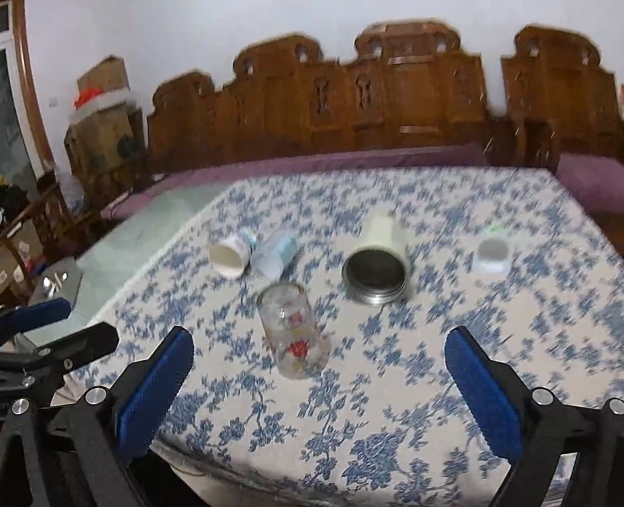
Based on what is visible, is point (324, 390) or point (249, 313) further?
point (249, 313)

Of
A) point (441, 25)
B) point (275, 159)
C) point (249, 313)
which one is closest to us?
point (249, 313)

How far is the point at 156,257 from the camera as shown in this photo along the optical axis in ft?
2.207

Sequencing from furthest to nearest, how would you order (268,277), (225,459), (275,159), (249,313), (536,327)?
(275,159)
(268,277)
(249,313)
(536,327)
(225,459)

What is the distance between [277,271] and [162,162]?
1.841 meters

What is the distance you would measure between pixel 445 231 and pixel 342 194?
0.306 metres

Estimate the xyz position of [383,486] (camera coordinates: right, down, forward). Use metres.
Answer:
(0.062, 0.211, 0.218)

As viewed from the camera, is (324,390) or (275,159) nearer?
(324,390)

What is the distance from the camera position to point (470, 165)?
1097 mm

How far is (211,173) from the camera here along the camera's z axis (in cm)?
167.2

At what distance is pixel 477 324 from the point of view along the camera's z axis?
35.3 cm

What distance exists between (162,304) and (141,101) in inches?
80.64

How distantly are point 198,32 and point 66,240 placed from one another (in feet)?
4.671

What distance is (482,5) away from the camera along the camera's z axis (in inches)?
37.90

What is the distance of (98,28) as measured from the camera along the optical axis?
156.6 centimetres

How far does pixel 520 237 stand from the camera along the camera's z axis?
0.479 metres

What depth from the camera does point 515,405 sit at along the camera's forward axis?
0.209 ft

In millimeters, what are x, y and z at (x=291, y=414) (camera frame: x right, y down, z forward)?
(-23, 174, 306)

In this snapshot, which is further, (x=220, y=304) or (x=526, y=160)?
(x=526, y=160)

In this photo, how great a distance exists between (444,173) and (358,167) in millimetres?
545

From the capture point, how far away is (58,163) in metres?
1.661

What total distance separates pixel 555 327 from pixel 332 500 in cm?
34.0

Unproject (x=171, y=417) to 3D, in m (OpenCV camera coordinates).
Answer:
(-0.171, 0.201, 0.313)
